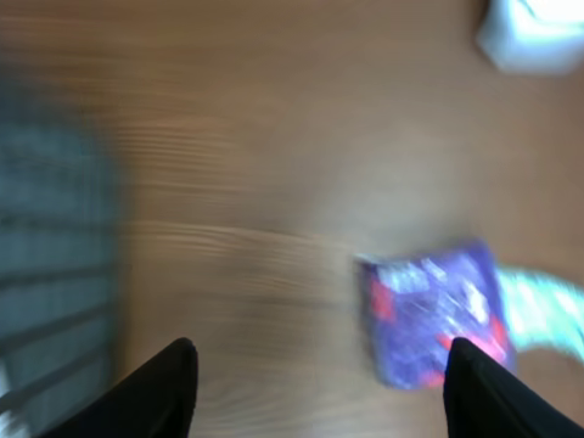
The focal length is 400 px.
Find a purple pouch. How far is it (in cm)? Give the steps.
Location: (436, 302)
Opposite edges: (373, 330), (502, 304)
Apparent span = sqrt((502 - 373)**2 + (330 - 304)**2) = 132 px
Physical span ~ 12.1 cm
Depth = focal length * physical span / apparent span = 400 * 12.1 / 132 = 36.7 cm
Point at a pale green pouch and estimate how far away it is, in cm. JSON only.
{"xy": [554, 312], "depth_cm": 40.1}
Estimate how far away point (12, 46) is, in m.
0.440
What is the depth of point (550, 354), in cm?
42.1
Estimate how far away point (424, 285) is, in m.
0.371
